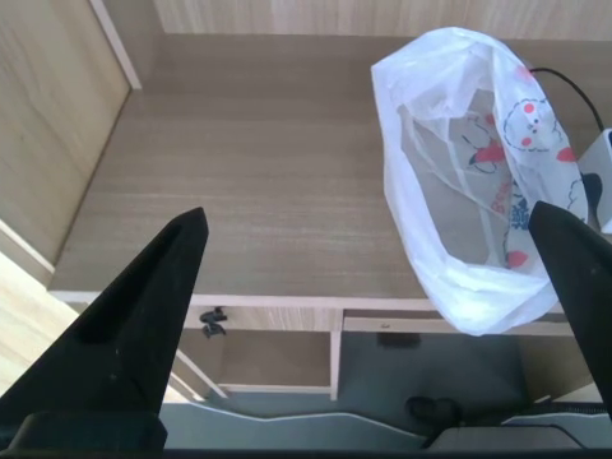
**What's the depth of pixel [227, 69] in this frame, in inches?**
26.3 in.

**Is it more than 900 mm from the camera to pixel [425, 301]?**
Nope.

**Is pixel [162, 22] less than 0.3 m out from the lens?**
Nope.

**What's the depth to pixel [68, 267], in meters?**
0.480 m.

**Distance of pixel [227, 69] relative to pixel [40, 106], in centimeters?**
28.6 cm.

